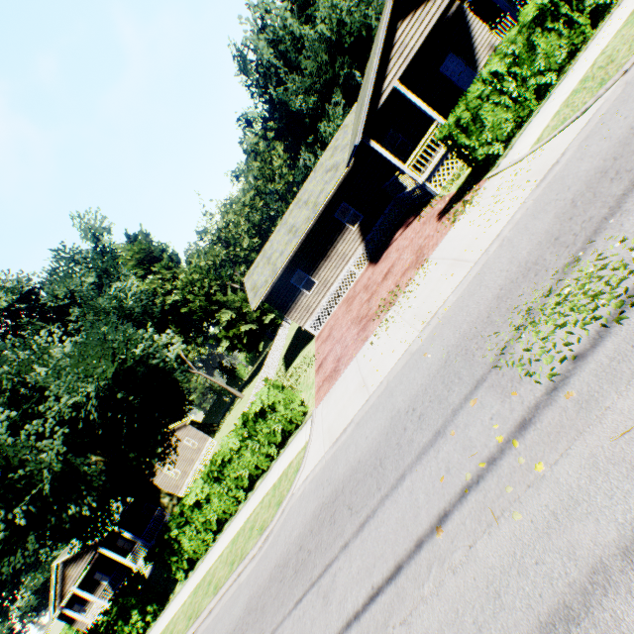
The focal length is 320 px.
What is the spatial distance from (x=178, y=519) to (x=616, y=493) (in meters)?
14.9

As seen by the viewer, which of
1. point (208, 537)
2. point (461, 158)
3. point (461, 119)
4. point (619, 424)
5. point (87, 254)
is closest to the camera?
point (619, 424)

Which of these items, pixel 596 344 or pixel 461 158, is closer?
pixel 596 344

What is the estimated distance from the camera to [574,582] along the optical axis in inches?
106

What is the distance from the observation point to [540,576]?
9.63ft

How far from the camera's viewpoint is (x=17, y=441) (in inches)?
400

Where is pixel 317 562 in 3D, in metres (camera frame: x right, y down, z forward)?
(0.01, 4.73, 6.12)

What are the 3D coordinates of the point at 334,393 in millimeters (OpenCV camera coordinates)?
(605, 2681, 11070)

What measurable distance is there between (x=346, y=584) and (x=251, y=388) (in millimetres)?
39327

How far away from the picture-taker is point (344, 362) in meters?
12.4

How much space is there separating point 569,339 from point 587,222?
229cm

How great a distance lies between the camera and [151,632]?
13609 mm

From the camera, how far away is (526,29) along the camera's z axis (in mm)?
9523

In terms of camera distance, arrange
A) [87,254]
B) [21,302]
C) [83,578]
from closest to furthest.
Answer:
[83,578]
[21,302]
[87,254]

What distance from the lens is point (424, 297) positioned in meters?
8.95

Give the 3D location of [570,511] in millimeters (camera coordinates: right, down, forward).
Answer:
(2419, 1860, 3029)

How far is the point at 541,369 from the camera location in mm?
4227

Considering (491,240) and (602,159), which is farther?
(491,240)

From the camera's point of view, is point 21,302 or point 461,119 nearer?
point 461,119

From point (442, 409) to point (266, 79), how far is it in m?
64.5

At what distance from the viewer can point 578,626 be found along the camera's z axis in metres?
2.53

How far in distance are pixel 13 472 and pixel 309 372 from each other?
11.4m

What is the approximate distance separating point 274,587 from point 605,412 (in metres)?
7.31
